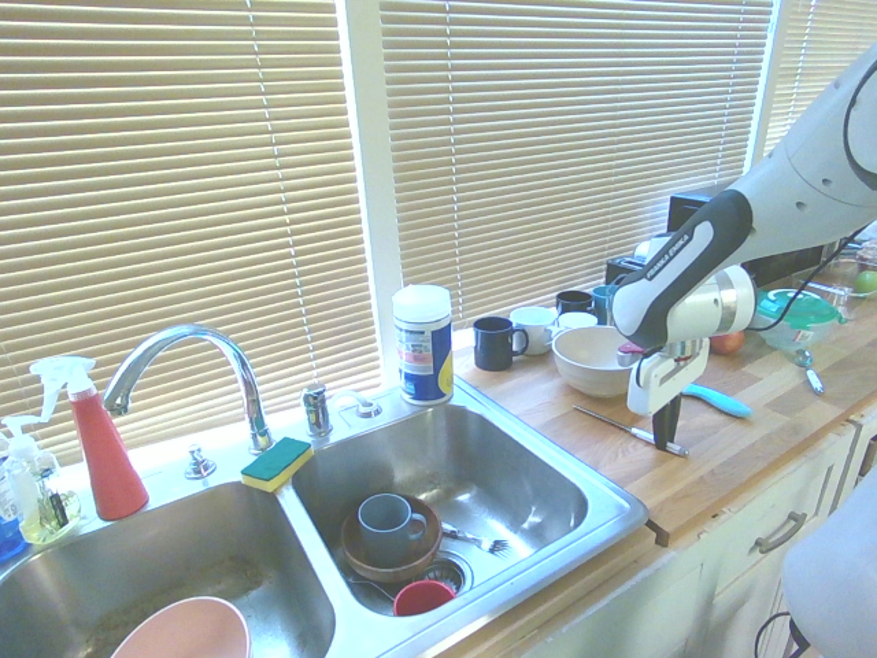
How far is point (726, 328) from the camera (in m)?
0.685
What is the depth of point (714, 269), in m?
0.568
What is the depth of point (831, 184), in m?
0.456
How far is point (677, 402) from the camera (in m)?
0.864
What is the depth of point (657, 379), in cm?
78.0
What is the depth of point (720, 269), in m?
0.567
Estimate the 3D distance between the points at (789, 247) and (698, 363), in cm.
38.3
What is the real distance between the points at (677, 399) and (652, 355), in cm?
12.6
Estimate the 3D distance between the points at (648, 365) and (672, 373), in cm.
6.4
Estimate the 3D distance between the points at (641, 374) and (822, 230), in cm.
32.5
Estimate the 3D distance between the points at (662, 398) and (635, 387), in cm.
5.6
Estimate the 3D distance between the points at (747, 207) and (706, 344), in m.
0.399
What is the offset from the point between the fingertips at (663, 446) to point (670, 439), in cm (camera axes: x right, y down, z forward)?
0.8, -1.3, -0.7
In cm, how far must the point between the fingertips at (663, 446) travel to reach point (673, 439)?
1.9
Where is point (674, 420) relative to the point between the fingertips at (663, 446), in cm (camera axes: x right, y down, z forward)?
1.0, -4.6, -1.9
